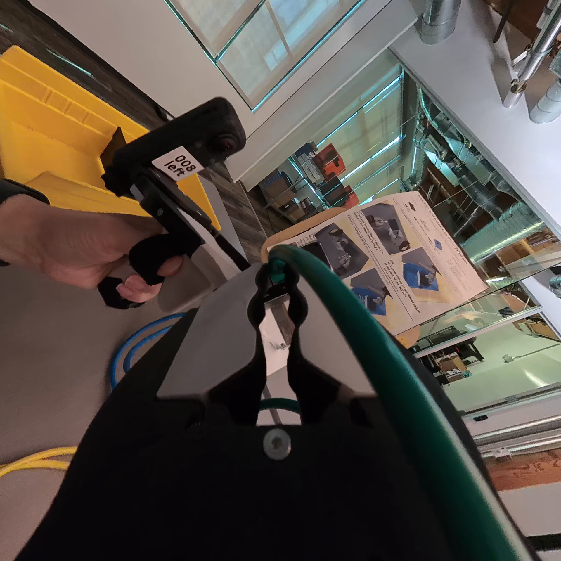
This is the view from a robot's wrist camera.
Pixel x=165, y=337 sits 0.082 meters from the camera.
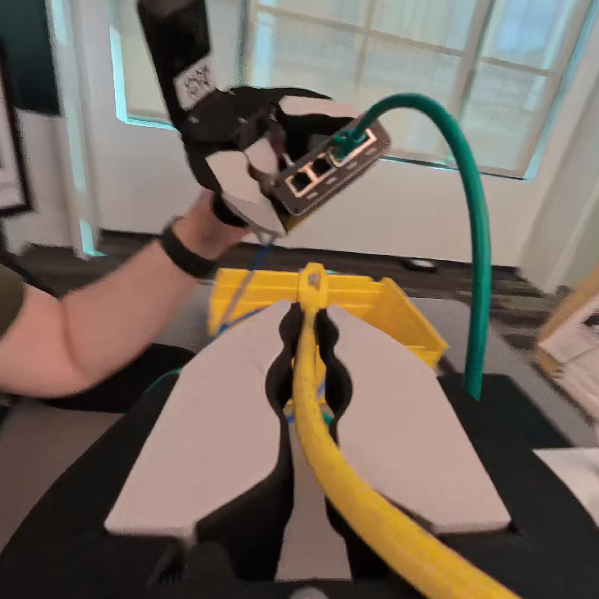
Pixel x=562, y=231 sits 3.095 meters from the camera.
